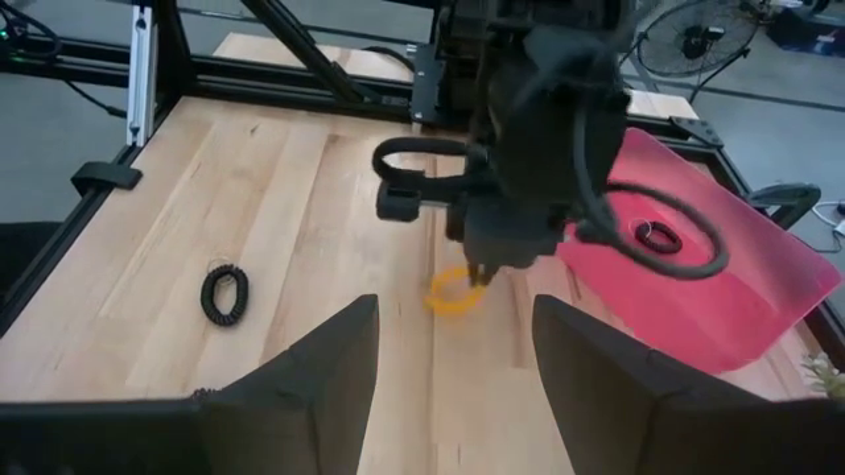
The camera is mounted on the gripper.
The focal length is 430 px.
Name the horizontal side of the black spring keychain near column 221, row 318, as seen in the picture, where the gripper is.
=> Right
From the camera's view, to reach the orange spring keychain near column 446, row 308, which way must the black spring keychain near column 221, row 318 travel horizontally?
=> Right
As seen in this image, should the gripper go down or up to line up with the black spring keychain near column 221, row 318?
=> Down
